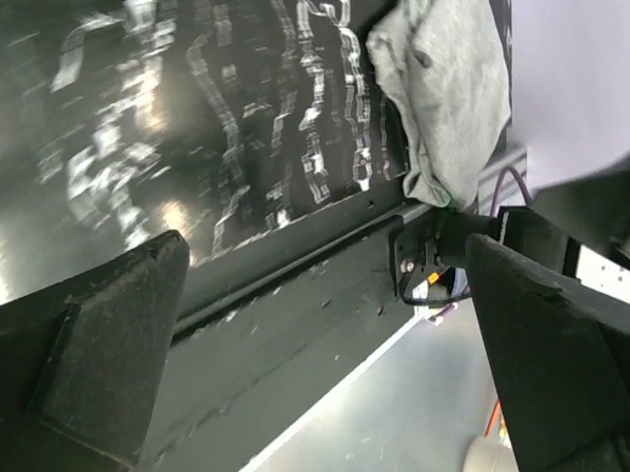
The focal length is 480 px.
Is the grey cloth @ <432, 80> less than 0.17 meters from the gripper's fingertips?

No.

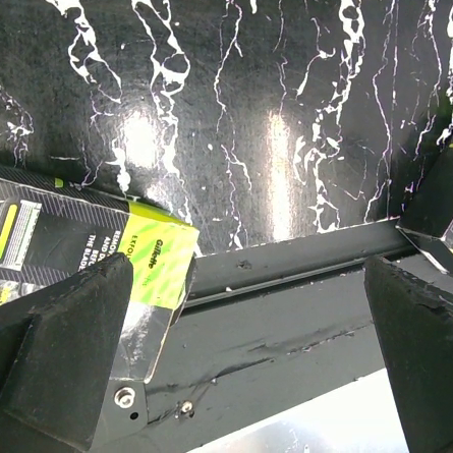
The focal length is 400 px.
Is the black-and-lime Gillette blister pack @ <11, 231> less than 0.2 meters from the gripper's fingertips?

Yes.

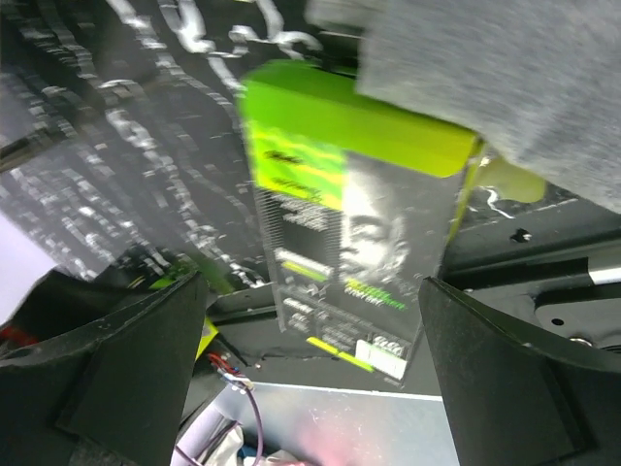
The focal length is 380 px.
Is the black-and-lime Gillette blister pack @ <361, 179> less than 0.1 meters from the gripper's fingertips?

Yes.

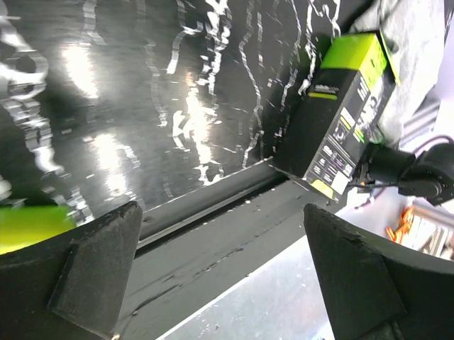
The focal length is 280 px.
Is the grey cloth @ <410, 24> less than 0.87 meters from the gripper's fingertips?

Yes.

